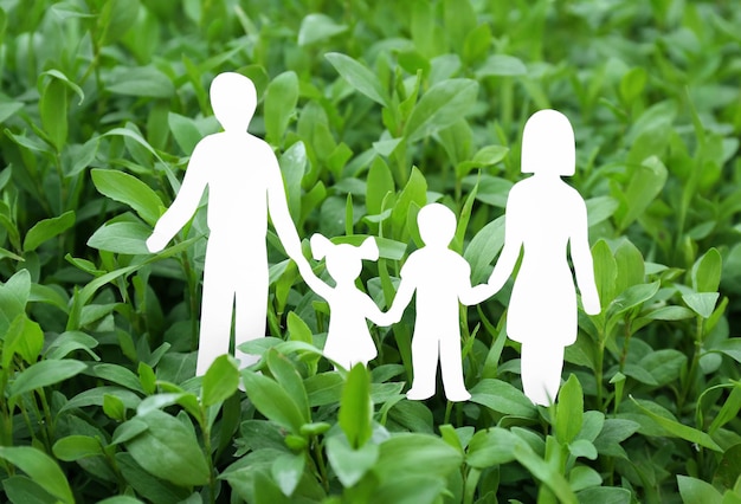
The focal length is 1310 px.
Q1. Please tell me how long the paper cutout family is. Use meters.
A1. approx. 0.164 meters

Q2. If you measured the mother paper figure at pixel (546, 254) with a tape, what would you get along its longest side (meters)?
A2. approx. 0.109 meters

Q3. Find the real distance, not the image one, between the paper cutout family at pixel (420, 275) and the mother paper figure at pixel (546, 254). Use meters.
A3. approx. 0.048 meters

